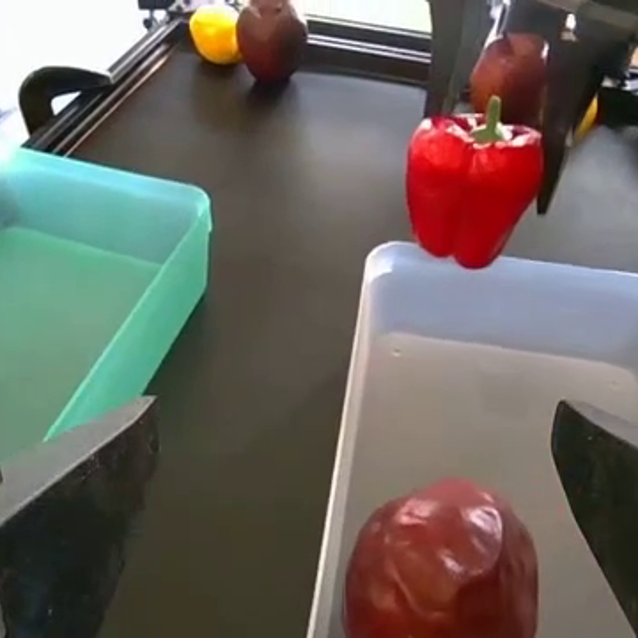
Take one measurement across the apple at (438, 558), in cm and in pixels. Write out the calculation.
True span ≈ 6.9 cm
Edge pixels: (351, 558), (536, 558)
Apparent span = 536 − 351 = 185 px
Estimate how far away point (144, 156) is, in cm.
47.4
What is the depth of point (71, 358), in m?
0.338
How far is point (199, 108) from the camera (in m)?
0.522
